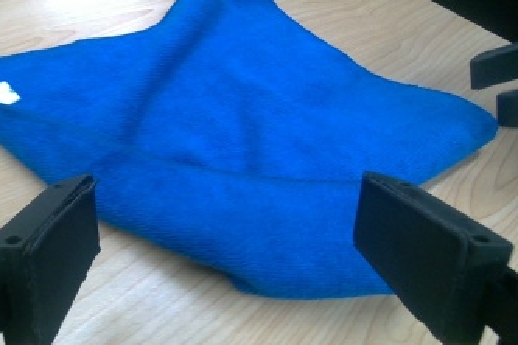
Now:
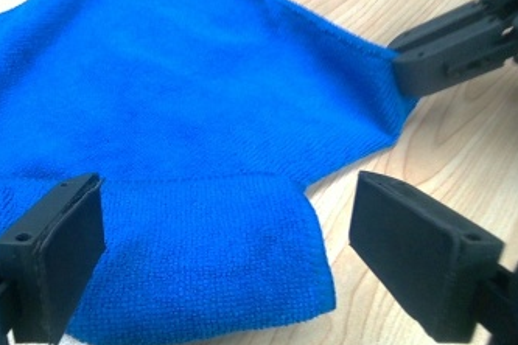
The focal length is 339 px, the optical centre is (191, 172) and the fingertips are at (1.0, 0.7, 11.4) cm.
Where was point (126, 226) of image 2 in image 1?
[272, 209]
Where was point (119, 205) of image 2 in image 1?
[262, 193]
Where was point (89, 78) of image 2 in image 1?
[213, 93]
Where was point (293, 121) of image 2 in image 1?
[384, 144]
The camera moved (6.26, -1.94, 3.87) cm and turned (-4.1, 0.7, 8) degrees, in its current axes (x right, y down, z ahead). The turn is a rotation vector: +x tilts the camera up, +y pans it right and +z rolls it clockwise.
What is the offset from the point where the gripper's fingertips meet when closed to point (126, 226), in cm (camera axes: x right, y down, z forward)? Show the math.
In image 1: (272, 209)
Lens distortion: small
With the camera's turn undone = (272, 209) rotated by (4.1, -0.7, -8) degrees = (270, 173)
Disparity in x = 270 − 126 = 144 px
Pixels from centre = 270 − 191 = 79 px
Depth = (focal length × move right − pixels from centre × move ahead) ÷ disparity = (339 × 6.26 − 79 × 3.87) ÷ 144 = (2122.14 − 305.73) ÷ 144 = 1816.41 ÷ 144 = 12.6 cm
Right of the camera = (x − centre x) × depth ÷ focal length = (126 − 191) × 12.6 ÷ 339 = -2.4 cm
Down from the camera = (y − centre y) × depth ÷ focal length = (226 − 172) × 12.6 ÷ 339 = 2.0 cm
From the fingertips = (right, down, depth) − fingertips = (-2.4, 2.0, 12.6) − (1.0, 0.7, 11.4) = (-3.4, 1.3, 1.2) cm
Between the fingers? maybe
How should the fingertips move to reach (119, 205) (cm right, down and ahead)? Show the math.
In image 1: (262, 193)
Lens distortion: small
With the camera's turn undone = (262, 193) rotated by (4.1, -0.7, -8) degrees = (258, 159)
Disparity in x = 258 − 119 = 139 px
Pixels from centre = 258 − 191 = 67 px
Depth = (focal length × move right − pixels from centre × move ahead) ÷ disparity = (339 × 6.26 − 67 × 3.87) ÷ 139 = (2122.14 − 259.29) ÷ 139 = 1862.85 ÷ 139 = 13.4 cm
Right of the camera = (x − centre x) × depth ÷ focal length = (119 − 191) × 13.4 ÷ 339 = -2.8 cm
Down from the camera = (y − centre y) × depth ÷ focal length = (205 − 172) × 13.4 ÷ 339 = 1.3 cm
From the fingertips = (right, down, depth) − fingertips = (-2.8, 1.3, 13.4) − (1.0, 0.7, 11.4) = (-3.8, 0.6, 2.0) cm
Between the fingers? no
